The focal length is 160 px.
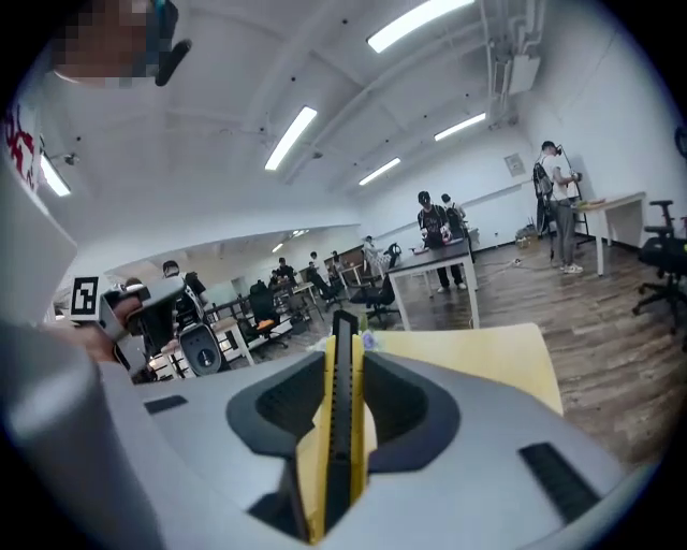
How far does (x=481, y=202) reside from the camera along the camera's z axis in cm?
318.0

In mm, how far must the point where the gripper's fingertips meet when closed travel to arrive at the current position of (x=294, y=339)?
2844

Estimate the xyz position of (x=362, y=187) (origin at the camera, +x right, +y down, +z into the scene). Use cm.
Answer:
(59.7, -284.6, 506.0)

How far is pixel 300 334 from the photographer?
2775mm

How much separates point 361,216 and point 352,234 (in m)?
0.712

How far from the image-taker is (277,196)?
347.9 cm

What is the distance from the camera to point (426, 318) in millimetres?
1858

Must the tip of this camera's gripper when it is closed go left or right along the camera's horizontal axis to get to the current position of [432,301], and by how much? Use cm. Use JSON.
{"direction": "right", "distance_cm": 132.5}

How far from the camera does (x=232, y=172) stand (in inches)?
104.92

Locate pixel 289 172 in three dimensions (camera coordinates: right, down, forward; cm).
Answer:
(-128.8, -231.9, 330.9)

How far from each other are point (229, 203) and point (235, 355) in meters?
2.870

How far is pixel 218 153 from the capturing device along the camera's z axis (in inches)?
80.70

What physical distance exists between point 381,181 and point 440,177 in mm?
1767

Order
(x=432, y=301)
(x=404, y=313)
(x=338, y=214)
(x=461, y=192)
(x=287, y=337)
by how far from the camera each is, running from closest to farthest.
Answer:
(x=404, y=313) < (x=432, y=301) < (x=287, y=337) < (x=461, y=192) < (x=338, y=214)

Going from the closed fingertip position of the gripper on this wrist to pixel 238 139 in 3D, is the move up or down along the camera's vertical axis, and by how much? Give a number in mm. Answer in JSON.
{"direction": "up", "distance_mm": 2311}

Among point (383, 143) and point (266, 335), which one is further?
point (383, 143)

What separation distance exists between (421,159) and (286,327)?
17.637ft

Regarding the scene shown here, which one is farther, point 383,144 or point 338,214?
point 338,214

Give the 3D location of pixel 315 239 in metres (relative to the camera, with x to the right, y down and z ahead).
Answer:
(-1.070, -1.192, 5.728)

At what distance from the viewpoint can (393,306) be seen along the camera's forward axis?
8.409 feet

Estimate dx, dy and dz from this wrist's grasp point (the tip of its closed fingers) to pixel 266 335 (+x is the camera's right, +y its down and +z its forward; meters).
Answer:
(-1.270, 0.996, 2.293)

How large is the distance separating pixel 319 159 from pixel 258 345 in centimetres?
411.9

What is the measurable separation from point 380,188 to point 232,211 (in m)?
4.166

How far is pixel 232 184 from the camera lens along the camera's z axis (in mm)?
2740

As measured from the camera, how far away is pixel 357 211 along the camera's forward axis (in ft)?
17.947

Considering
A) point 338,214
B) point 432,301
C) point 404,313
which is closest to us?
point 404,313

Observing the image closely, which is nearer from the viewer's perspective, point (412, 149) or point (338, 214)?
point (412, 149)
